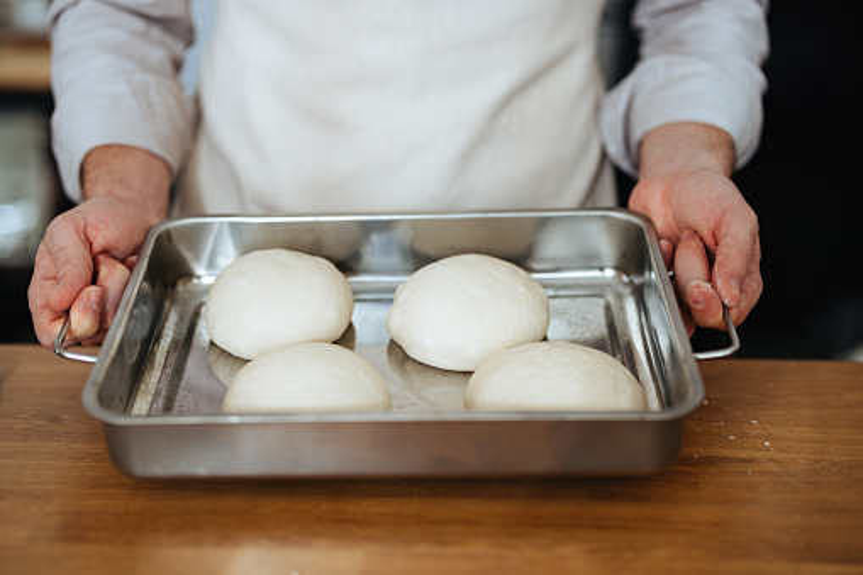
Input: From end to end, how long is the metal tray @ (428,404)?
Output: Maybe 37.8 centimeters.
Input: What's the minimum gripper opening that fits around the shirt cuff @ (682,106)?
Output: Maybe 11.7 centimeters.
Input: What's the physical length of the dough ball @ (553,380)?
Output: About 9.4 centimeters, I think.
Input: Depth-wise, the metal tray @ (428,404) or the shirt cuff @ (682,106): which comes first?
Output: The metal tray sits closer.
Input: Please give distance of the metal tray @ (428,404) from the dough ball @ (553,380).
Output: ~8.8 centimeters
